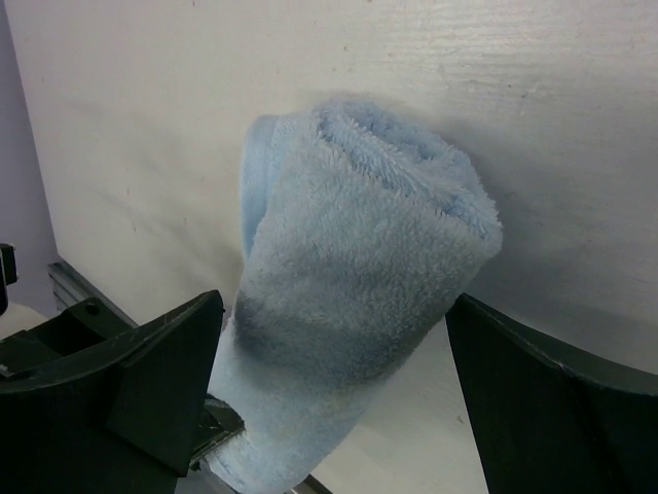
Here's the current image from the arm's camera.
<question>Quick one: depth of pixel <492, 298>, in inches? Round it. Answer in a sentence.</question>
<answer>Along the camera's viewing axis, pixel <492, 298> is 6 inches out.</answer>
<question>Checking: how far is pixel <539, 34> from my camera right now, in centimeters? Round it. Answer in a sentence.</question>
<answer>Pixel <539, 34> appears at a camera distance of 13 centimeters.</answer>
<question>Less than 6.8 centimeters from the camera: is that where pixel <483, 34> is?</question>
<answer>no</answer>
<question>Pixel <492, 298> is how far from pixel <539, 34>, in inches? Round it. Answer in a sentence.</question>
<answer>distance from pixel <539, 34> to pixel <492, 298> is roughly 4 inches</answer>
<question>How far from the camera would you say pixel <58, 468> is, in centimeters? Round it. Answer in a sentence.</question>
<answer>Pixel <58, 468> appears at a camera distance of 7 centimeters.</answer>
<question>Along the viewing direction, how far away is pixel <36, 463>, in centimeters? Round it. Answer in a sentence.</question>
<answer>The depth of pixel <36, 463> is 6 centimeters.</answer>
